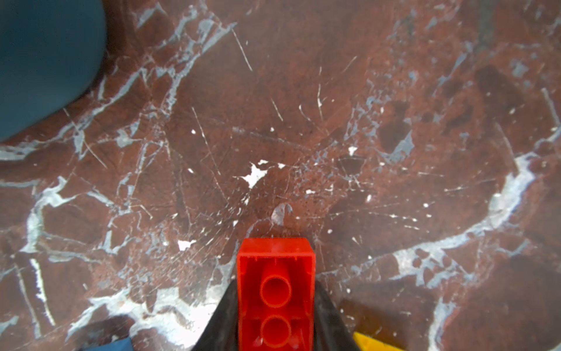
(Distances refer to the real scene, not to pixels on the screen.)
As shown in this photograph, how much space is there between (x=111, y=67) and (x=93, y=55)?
0.01 metres

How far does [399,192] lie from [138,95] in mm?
143

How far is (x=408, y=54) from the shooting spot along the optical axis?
10.1cm

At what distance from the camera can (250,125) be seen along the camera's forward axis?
10.2 centimetres

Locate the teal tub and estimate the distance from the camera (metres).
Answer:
[45, 60], 0.073 metres

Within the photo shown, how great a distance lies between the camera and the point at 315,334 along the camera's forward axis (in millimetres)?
80

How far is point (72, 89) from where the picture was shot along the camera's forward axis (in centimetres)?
8.8

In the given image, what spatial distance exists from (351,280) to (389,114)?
8.3cm

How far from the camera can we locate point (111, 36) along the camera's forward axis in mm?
100

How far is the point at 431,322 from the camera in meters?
0.10

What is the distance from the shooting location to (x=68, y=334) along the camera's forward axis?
10.5cm

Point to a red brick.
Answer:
(275, 264)

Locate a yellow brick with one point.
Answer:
(373, 343)

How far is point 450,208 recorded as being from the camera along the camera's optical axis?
0.338 ft

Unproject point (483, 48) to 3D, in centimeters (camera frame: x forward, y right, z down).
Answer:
(10.0, 10.7, -6.1)

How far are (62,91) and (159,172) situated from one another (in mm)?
49

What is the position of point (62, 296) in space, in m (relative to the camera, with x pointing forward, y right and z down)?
(0.105, -0.112, 0.059)
